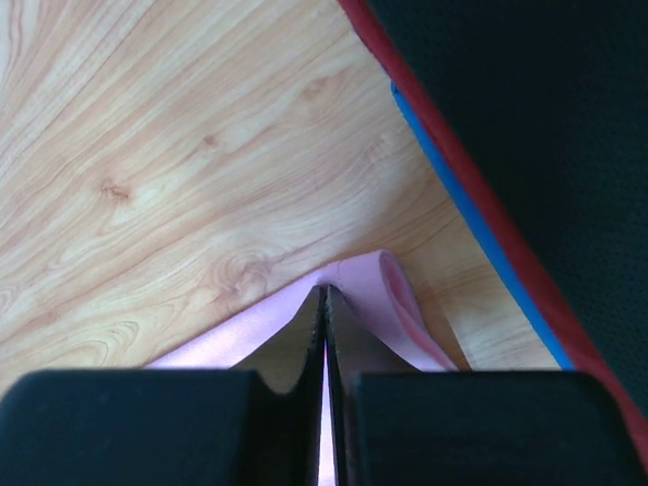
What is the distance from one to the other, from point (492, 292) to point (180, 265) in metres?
0.123

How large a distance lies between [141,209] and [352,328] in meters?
0.113

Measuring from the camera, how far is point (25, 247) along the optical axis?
0.717 feet

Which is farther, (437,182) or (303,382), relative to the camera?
(437,182)

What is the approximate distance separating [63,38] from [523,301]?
18.7 cm

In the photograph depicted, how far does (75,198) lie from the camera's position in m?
0.189

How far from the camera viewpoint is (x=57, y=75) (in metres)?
0.167

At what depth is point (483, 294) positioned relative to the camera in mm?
131

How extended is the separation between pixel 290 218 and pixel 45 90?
0.389 ft

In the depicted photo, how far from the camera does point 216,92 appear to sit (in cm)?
14.2

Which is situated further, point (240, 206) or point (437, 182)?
point (240, 206)

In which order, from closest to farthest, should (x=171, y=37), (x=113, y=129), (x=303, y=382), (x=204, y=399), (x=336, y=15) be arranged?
(x=204, y=399)
(x=303, y=382)
(x=336, y=15)
(x=171, y=37)
(x=113, y=129)

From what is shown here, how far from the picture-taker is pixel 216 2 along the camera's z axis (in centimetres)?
13.1

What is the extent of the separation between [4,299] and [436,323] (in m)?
0.247

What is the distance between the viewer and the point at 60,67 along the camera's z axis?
16.5 centimetres

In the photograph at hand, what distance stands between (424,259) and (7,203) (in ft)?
0.681

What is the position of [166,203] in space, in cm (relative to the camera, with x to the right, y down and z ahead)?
(-6.3, -1.6, 16.9)

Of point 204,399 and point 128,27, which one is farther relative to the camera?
point 128,27

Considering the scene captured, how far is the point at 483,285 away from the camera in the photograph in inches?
5.11

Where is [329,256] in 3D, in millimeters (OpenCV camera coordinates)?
(2, 5, 148)

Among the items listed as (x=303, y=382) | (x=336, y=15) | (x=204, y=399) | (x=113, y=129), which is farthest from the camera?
(x=113, y=129)

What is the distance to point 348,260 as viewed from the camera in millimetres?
143

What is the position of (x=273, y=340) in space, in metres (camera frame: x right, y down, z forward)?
(-0.012, 0.023, 0.098)
